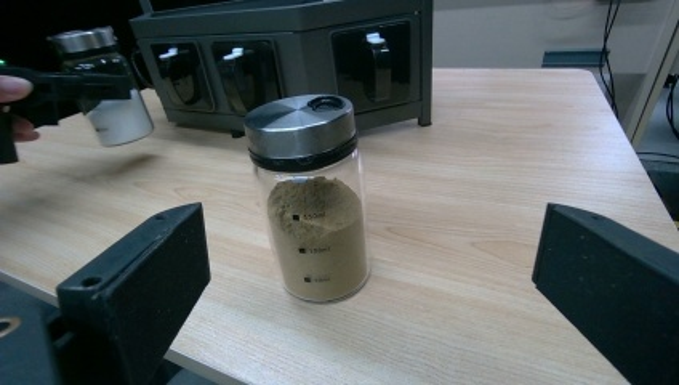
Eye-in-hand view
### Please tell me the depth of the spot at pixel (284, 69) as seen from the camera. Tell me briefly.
34.3 cm, roughly.

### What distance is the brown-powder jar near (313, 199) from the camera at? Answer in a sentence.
The brown-powder jar near (313, 199) sits about 16.6 cm away.

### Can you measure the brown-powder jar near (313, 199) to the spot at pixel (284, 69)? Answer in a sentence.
My estimate is 22.0 cm.

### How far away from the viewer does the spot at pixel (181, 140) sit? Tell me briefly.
Around 45.2 cm.

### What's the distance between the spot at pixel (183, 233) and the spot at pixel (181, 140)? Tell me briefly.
Best guess: 41.4 cm.

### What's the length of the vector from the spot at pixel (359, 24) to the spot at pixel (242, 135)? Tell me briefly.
Just about 20.0 cm.

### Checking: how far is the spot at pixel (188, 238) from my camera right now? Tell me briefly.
Somewhere near 8.3 cm.

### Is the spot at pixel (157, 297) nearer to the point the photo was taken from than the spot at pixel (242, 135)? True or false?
true

